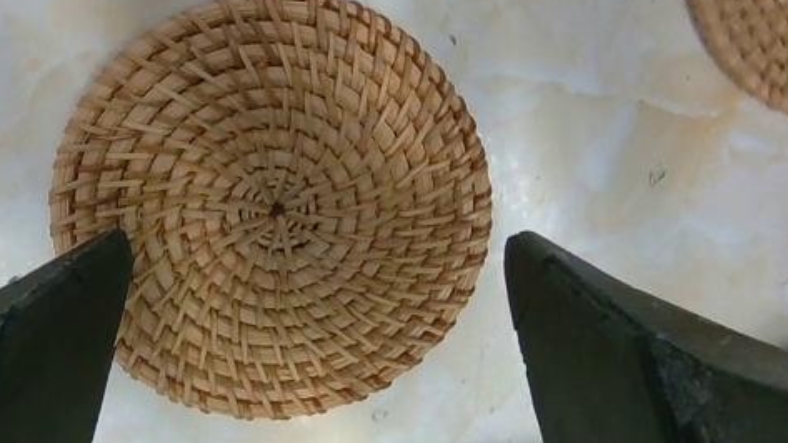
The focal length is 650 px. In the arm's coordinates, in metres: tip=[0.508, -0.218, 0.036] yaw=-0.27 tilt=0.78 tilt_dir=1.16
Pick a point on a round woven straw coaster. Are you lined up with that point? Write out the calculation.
Round woven straw coaster: pixel (284, 157)
Spot straight below the gripper: (312, 240)
Gap right in the picture ≈ -0.007 m
Gap up in the picture ≈ 0.021 m
Picture right, in the arm's axes = (cos(yaw), sin(yaw)) = (cos(-0.27), sin(-0.27)) = (0.964, -0.267)
Picture up, in the arm's axes = (-sin(yaw), cos(yaw)) = (0.267, 0.964)
Move = gap right × picture right + gap up × picture up = -0.007 × (0.964, -0.267) + 0.021 × (0.267, 0.964) = (-0.001, 0.022) m
Target = tip + move = (0.508, -0.218) + (-0.001, 0.022) = (0.507, -0.196) m
Length of the move = √((-0.001)² + 0.022²) = 0.022 m
Lined up (within 0.02 m)? 0.022 ≥ 0.02, so no
